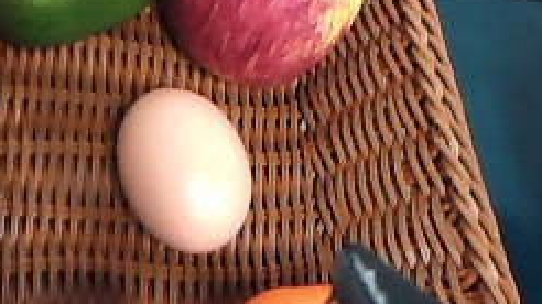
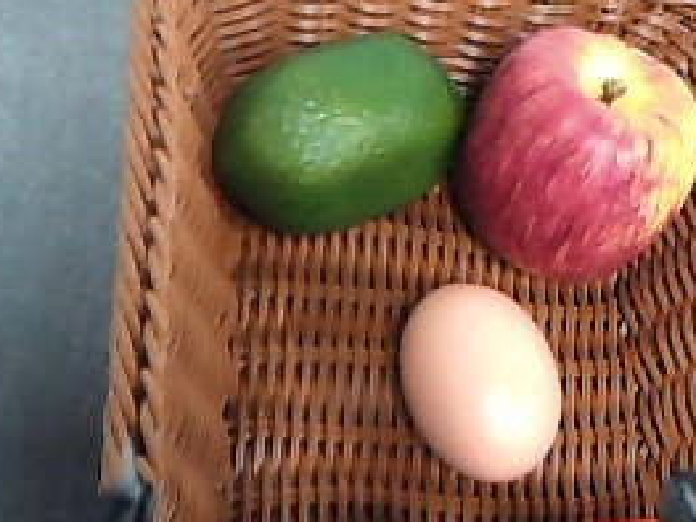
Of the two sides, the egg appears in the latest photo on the right.
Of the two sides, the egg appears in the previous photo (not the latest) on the left.
